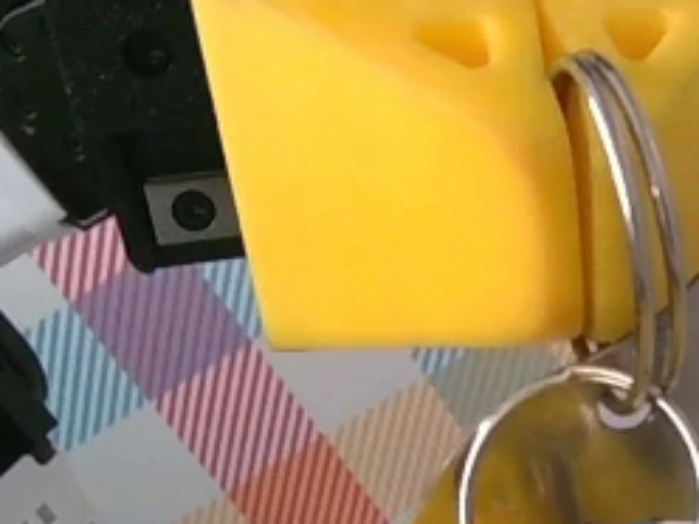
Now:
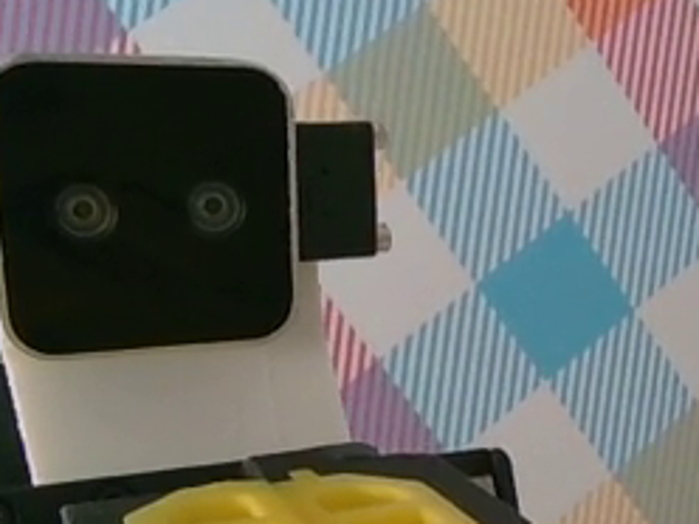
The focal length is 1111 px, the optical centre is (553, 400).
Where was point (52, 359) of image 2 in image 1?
moved
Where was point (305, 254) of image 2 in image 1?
moved
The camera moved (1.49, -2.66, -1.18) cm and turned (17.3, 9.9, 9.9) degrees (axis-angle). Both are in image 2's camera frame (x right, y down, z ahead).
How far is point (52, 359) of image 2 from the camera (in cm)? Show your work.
Match in image 1: it moved, so can't triangulate
Depth by eye ≈ 16.2 cm
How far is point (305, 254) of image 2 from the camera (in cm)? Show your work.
Match in image 1: it moved, so can't triangulate
Depth by eye ≈ 17.5 cm
